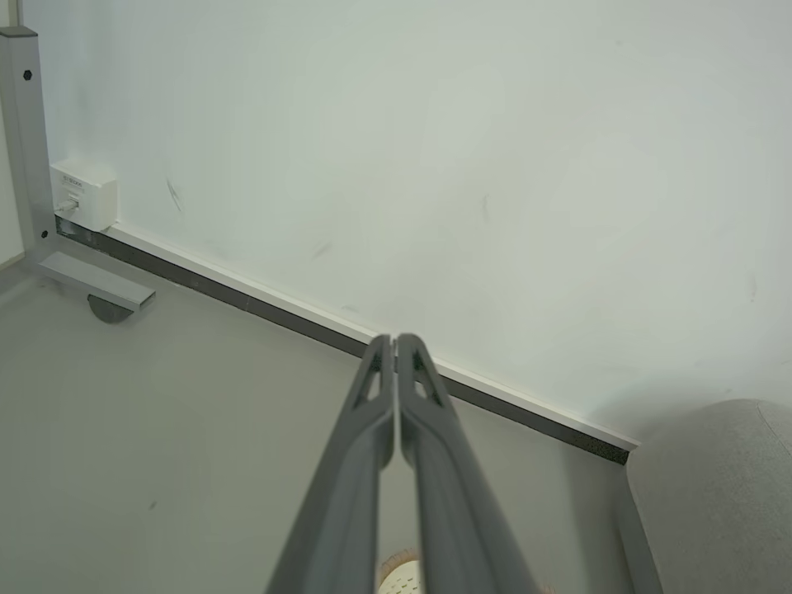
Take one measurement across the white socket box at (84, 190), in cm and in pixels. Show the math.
Real size ≈ 10.5 cm
Edges: (84, 162), (84, 227)
Size in pixels = 227 − 162 = 65 px
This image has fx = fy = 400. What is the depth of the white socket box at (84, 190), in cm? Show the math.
Depth = focal length × real size ÷ size in pixels = 400 × 10.5 ÷ 65 = 64.6 cm
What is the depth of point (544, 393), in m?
0.776
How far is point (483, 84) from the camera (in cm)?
50.3
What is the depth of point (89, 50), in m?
0.549
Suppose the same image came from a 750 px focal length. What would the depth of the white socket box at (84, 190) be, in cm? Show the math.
Depth = focal length × real size ÷ size in pixels = 750 × 10.5 ÷ 65 = 121.2 cm
